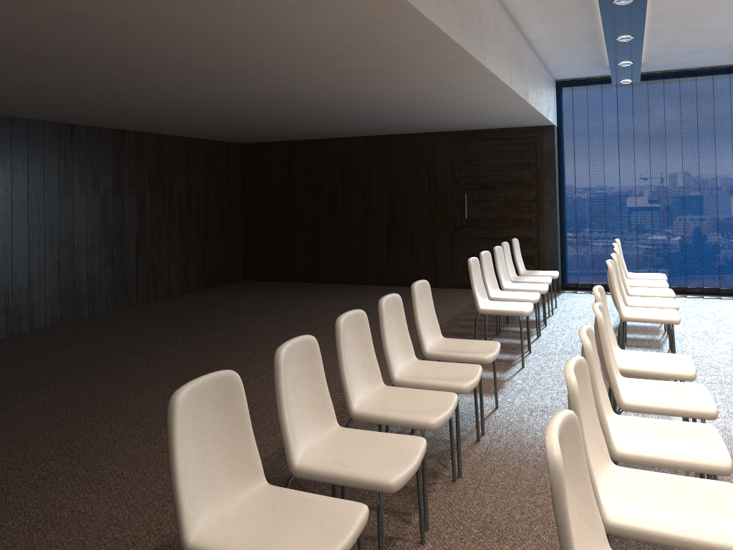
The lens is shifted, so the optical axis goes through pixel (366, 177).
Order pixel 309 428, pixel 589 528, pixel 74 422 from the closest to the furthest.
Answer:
pixel 589 528 → pixel 309 428 → pixel 74 422

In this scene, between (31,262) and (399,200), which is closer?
(31,262)

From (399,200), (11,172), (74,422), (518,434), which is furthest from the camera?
(399,200)

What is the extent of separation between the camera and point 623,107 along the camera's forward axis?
29.8 feet

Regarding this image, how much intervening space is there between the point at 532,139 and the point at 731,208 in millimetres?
2808

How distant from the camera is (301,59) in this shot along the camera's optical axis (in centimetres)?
443

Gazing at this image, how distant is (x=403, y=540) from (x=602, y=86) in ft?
25.6

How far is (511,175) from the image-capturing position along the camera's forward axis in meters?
9.48

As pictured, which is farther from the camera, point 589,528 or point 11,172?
point 11,172

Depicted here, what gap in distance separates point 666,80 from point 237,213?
7.19 meters

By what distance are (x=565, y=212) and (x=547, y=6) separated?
14.6ft

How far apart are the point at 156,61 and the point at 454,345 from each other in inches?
112

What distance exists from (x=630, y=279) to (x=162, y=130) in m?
6.43

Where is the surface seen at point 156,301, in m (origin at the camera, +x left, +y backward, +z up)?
(3.07, -9.18, -1.80)

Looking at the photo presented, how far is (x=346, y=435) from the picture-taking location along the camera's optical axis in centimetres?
270

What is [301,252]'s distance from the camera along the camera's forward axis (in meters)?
10.8

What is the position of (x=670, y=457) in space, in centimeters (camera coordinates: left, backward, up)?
(-117, -241, -107)

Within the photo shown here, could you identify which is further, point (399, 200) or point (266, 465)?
point (399, 200)

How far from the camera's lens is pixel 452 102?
21.9 feet

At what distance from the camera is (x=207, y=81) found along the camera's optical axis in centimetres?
521

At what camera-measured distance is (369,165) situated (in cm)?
1035

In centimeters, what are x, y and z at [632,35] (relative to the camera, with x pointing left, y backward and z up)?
(-247, -582, 132)

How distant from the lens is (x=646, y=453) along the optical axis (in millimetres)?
2442
